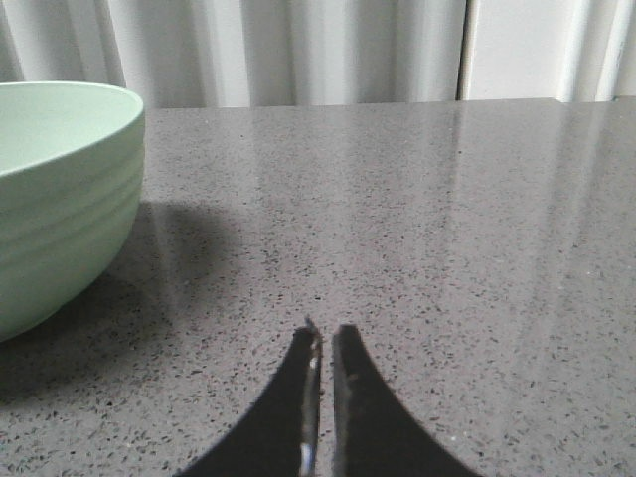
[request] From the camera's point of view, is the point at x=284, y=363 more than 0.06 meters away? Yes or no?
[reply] yes
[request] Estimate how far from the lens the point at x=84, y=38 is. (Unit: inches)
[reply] 24.7 inches
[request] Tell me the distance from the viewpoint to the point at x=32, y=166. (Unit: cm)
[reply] 17.1 centimeters
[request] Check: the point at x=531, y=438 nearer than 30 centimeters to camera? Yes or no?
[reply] yes
